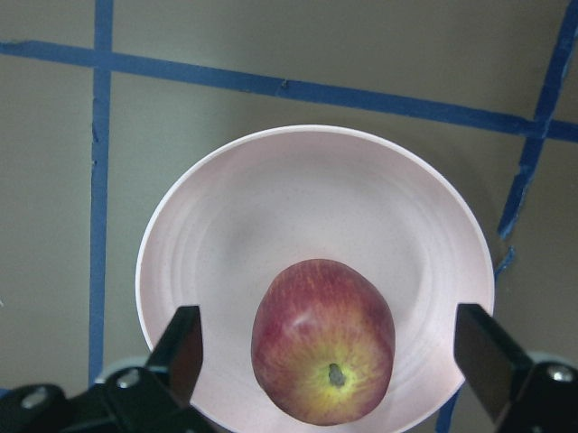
1. The plate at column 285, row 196 right of the gripper?
no
2. What is the current distance between the fingertips and the apple? In centimeters, please.
3.4
3. By how much should the gripper move forward to bring its tips level with the plate? In centimeters, please.
8.6
4. In the wrist image, what vertical offset does the plate have from the end effector's pointing axis? In centimeters, please. Count down as positive.
-3.2
